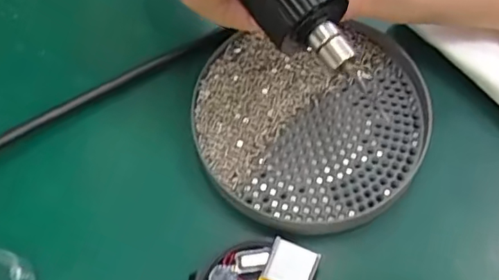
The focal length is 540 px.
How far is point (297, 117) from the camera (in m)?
0.261
